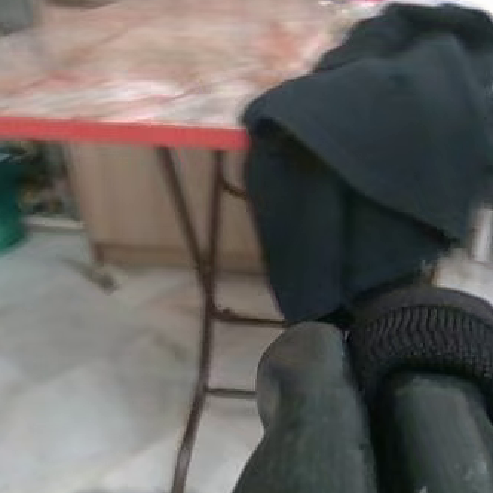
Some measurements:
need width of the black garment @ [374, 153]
Probably around 22.9 centimetres.

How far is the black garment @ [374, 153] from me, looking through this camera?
The black garment @ [374, 153] sits about 45.7 centimetres away.

